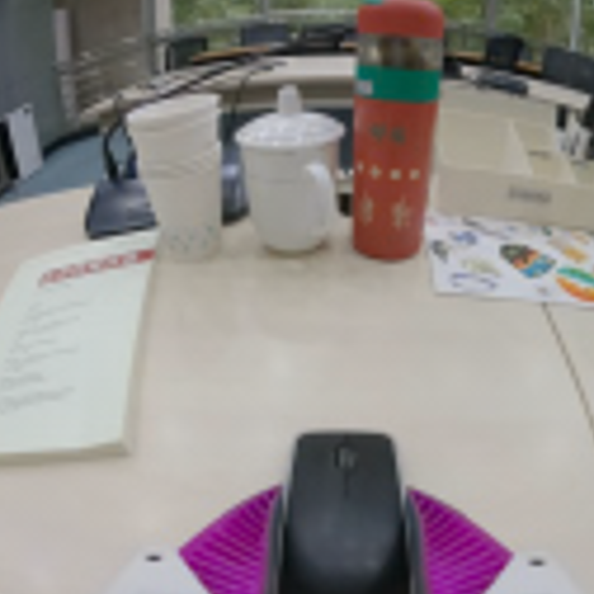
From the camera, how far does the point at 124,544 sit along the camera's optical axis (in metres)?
0.172

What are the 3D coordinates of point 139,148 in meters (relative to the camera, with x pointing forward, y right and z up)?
(0.304, -0.130, 0.122)

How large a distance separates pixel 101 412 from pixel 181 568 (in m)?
0.166

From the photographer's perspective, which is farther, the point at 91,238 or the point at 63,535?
the point at 91,238

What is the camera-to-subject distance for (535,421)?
21.3cm

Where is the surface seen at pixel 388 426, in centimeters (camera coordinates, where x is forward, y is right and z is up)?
(22.3, 5.2, -7.3)

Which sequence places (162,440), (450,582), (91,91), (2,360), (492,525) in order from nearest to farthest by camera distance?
(450,582), (492,525), (162,440), (2,360), (91,91)

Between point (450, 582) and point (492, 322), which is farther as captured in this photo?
point (492, 322)

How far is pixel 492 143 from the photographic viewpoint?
417 millimetres

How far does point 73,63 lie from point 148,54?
1113mm

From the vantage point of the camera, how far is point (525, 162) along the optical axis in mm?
397

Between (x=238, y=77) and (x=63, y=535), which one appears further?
(x=238, y=77)

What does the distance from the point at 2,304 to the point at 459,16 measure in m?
5.378

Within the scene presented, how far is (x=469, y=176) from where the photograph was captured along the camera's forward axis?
1.285 ft

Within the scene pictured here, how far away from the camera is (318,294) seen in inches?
12.71

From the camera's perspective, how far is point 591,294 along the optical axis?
1.001ft

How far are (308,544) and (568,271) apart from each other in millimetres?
351

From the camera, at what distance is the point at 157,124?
285 mm

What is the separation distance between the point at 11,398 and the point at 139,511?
0.464 ft

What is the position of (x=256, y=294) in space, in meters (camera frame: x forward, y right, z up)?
(0.329, -0.032, 0.002)

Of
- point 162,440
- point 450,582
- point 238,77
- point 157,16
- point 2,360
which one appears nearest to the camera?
point 450,582

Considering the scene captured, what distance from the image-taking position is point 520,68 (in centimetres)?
262.2

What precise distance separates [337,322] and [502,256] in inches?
7.17
